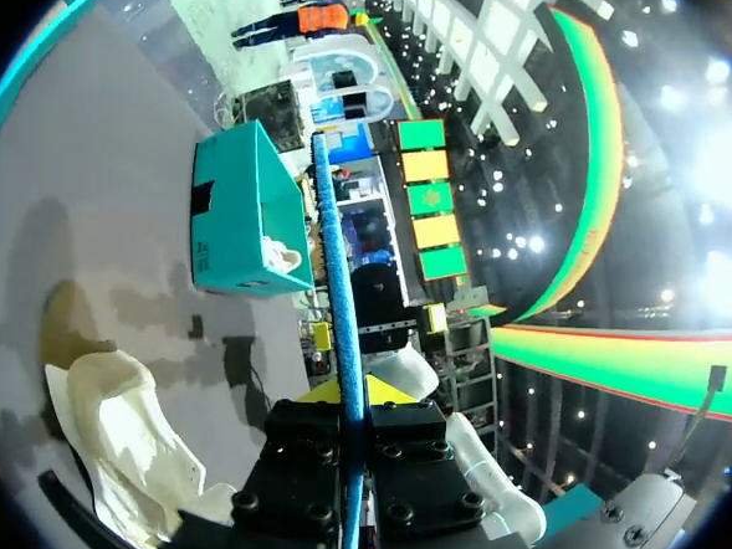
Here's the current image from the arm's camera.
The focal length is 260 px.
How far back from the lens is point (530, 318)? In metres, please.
about 5.135 metres

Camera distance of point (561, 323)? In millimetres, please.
about 4345 millimetres

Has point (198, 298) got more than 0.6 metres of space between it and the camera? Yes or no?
no

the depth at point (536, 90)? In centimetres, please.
about 337.2 centimetres

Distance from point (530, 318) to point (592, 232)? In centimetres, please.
about 264.6 centimetres

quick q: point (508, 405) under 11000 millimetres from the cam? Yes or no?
yes

